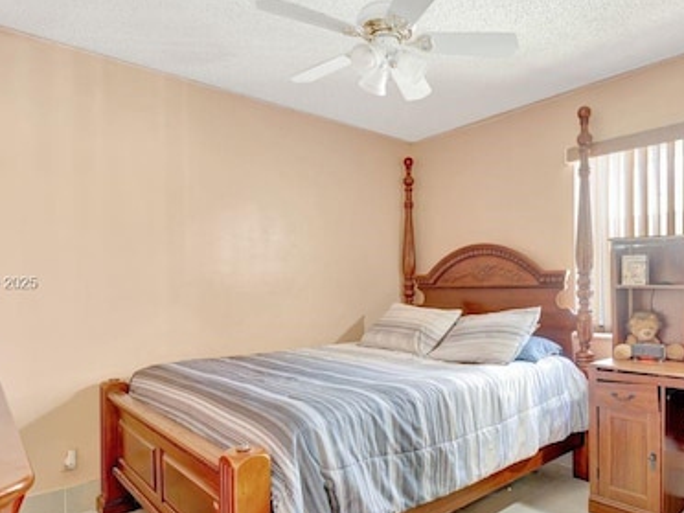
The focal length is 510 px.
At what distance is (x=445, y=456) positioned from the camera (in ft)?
7.00

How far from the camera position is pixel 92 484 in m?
2.94

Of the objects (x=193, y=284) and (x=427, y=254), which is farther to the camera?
(x=427, y=254)

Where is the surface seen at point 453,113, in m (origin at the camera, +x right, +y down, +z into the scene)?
(0.86, -1.08, 3.84)

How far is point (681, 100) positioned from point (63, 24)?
3.32m

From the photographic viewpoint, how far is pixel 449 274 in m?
4.11

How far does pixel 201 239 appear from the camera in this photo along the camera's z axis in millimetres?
3433

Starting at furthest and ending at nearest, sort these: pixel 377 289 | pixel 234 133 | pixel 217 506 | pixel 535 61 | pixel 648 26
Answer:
1. pixel 377 289
2. pixel 234 133
3. pixel 535 61
4. pixel 648 26
5. pixel 217 506

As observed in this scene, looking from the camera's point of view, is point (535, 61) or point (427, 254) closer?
point (535, 61)

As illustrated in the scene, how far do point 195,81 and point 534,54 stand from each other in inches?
82.6

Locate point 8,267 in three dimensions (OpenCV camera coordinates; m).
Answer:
(-1.68, 0.07, 2.80)

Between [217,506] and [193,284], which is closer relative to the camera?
[217,506]

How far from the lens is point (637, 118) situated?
2.95 metres

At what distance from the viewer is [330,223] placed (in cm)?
408

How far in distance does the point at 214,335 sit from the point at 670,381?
270 centimetres

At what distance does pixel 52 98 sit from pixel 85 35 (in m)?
0.38

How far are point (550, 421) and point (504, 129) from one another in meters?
2.19

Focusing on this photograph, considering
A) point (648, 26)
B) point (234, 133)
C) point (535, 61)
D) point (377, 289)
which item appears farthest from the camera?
point (377, 289)

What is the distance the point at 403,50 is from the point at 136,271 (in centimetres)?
201

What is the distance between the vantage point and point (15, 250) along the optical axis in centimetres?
282

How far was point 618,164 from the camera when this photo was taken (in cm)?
308

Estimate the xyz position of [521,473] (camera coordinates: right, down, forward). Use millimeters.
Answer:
(987, 1189, 2619)

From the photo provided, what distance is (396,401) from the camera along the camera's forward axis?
208 cm
